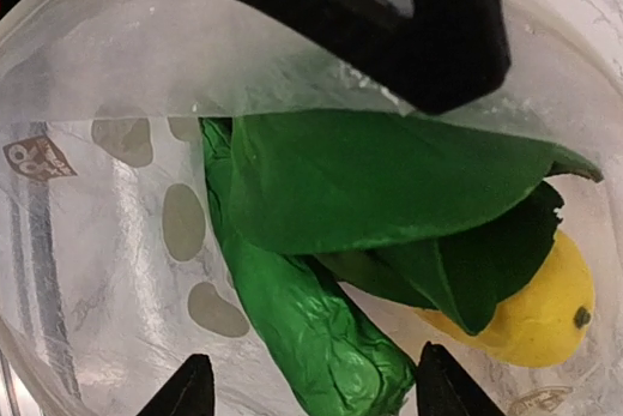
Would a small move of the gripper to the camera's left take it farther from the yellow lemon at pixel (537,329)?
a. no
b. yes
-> b. yes
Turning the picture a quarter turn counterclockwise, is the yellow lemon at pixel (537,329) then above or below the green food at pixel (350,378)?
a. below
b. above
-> b. above
